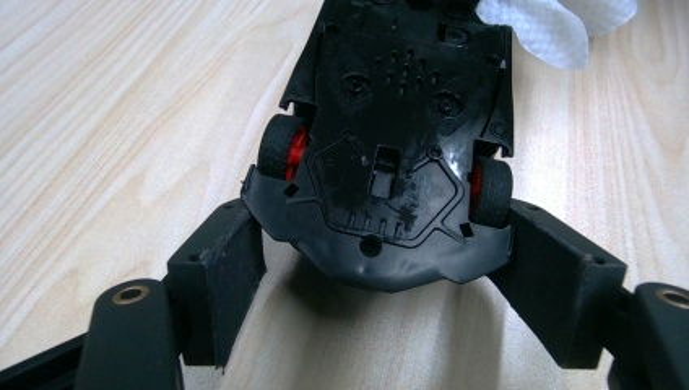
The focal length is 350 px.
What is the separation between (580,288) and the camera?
0.063 m

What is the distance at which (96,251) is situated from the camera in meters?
0.118

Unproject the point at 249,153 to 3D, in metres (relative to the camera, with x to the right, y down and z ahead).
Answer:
(-0.036, -0.016, 0.135)

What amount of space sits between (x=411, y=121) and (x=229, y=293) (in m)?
0.056

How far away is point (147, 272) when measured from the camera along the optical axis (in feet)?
0.373

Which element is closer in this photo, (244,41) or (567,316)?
(567,316)

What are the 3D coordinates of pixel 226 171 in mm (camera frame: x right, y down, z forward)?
(-43, -9, 132)

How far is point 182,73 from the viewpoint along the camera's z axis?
0.518 ft

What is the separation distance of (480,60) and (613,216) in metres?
0.075

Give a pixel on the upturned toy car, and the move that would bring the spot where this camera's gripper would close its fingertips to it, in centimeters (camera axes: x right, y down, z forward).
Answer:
(390, 138), offset (0.0, -2.0, -3.0)

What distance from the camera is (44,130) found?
14.5cm

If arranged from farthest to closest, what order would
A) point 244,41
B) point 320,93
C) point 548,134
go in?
point 244,41
point 548,134
point 320,93

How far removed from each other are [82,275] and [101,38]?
124mm

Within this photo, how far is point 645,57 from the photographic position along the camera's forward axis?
0.153m

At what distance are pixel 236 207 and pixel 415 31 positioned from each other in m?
0.065

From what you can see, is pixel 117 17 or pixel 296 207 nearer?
pixel 296 207

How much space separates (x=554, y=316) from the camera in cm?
6.9

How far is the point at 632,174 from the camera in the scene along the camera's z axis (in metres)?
0.125
